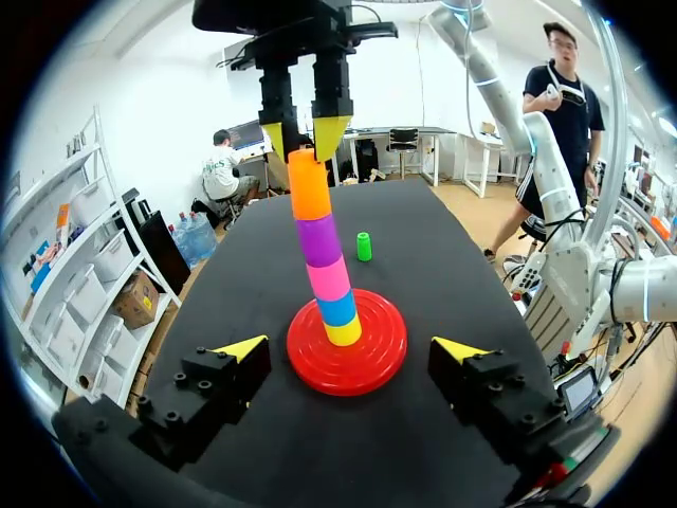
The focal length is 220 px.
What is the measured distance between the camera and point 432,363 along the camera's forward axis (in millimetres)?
98

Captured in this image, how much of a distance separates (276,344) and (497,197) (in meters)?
2.925

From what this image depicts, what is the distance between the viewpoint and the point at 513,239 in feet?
4.916

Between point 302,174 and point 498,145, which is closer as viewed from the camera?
point 302,174

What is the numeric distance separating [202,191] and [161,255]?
1.445 meters

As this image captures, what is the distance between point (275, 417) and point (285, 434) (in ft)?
0.089

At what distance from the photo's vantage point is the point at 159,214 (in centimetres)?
129.2

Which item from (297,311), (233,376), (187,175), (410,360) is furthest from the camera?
(187,175)

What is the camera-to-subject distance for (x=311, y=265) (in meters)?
0.206

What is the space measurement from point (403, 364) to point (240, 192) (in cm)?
246.4

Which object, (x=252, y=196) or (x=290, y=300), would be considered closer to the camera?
(x=290, y=300)

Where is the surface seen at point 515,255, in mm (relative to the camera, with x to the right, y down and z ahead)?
(1187, -23, 1263)

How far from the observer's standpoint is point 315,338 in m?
0.292

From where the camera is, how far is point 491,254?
49.21 inches

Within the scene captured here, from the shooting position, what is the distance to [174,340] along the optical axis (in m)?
0.321

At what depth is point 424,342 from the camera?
29.0 centimetres

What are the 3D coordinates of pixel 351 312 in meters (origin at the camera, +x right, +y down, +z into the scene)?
(0.003, 0.062, 0.253)

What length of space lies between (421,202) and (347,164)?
7.574 feet

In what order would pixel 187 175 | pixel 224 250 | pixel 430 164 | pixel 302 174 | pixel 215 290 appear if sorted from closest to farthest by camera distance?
1. pixel 302 174
2. pixel 215 290
3. pixel 224 250
4. pixel 187 175
5. pixel 430 164

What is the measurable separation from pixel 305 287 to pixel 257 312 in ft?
0.334

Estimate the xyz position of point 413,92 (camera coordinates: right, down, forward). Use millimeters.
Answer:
(908, -2349, 2412)

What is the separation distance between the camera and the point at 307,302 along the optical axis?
14.99 inches

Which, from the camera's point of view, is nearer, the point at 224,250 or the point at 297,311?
the point at 297,311
